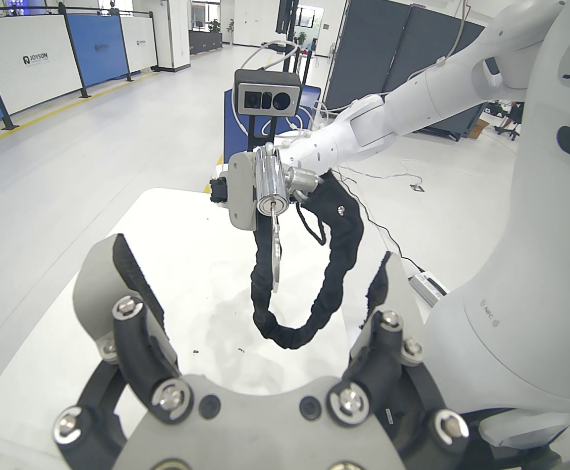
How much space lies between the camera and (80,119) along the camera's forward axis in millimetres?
2653

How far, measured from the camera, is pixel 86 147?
7.046ft

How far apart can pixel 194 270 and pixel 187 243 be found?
0.330 feet

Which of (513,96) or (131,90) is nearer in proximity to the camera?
(513,96)

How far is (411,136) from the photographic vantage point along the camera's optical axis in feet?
12.45

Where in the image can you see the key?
[275,252]

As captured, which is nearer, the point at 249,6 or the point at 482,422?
the point at 482,422

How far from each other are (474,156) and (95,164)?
4660mm

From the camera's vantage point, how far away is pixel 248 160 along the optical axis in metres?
0.17

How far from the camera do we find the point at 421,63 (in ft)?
10.59

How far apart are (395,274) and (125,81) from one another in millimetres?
6046

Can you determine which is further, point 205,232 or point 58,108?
point 58,108

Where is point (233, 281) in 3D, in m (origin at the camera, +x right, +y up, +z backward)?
(-0.117, -0.107, -0.530)

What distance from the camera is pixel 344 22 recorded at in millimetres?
3096

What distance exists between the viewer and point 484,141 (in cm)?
413.9

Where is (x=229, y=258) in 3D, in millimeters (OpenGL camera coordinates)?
(-139, -59, -581)

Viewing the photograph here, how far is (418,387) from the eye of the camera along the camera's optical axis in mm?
75

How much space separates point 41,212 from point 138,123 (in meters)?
1.83
